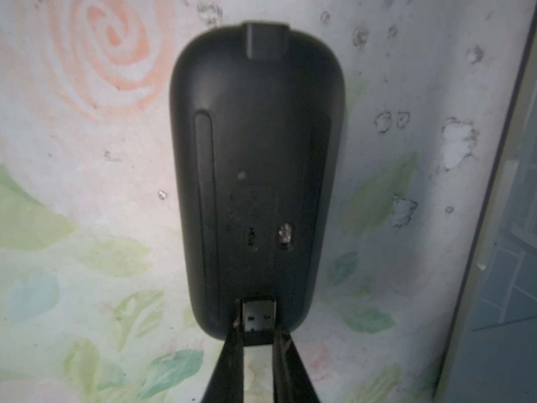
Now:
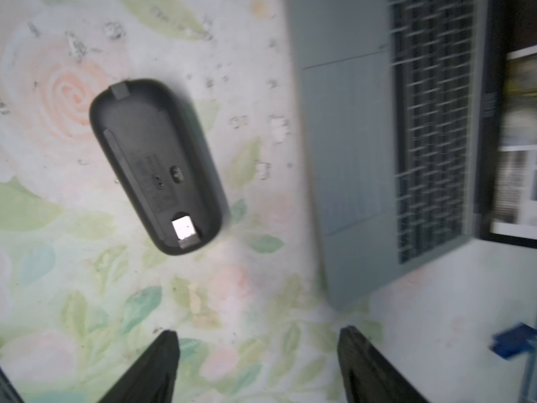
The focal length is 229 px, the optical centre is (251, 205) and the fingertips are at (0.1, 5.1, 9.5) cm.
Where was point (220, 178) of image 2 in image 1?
[330, 215]
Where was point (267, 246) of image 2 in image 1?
[369, 324]
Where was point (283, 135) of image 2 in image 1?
[459, 156]
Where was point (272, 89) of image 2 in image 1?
[473, 66]
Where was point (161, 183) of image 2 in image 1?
[254, 238]
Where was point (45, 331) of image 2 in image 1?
[41, 380]
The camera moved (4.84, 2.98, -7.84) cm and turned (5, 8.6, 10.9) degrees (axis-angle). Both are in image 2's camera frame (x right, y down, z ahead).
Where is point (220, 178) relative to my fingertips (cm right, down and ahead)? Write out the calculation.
In image 1: (330, 215)
Lens distortion: small
Without the rotation = (330, 215) rotated by (-5, -8.6, -10.9) degrees = (296, 223)
Disparity in x = 296 - 220 = 76 px
Pixels from centre = 296 - 251 = 45 px
Depth = (focal length * move right - pixels from centre * move ahead) / disparity = (229 * 4.84 - 45 * (-7.84)) / 76 = (1108.36 - (-352.8)) / 76 = 1461.16 / 76 = 19.2 cm
Right of the camera ≈ -2.6 cm
Down from the camera ≈ -2.1 cm
Offset = (right, down, depth) - fingertips = (-2.6, -2.1, 19.2) - (0.1, 5.1, 9.5) = (-2.7, -7.2, 9.7) cm
Between the fingers? no
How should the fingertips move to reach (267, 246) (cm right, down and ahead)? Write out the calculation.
In image 1: (369, 324)
Lens distortion: small
Without the rotation = (369, 324) rotated by (-5, -8.6, -10.9) degrees = (354, 320)
Disparity in x = 354 - 267 = 87 px
Pixels from centre = 354 - 251 = 103 px
Depth = (focal length * move right - pixels from centre * move ahead) / disparity = (229 * 4.84 - 103 * (-7.84)) / 87 = (1108.36 - (-807.52)) / 87 = 1915.88 / 87 = 22.0 cm
Right of the camera ≈ 1.5 cm
Down from the camera ≈ 3.7 cm
Offset = (right, down, depth) - fingertips = (1.5, 3.7, 22.0) - (0.1, 5.1, 9.5) = (1.4, -1.4, 12.5) cm
Between the fingers? no
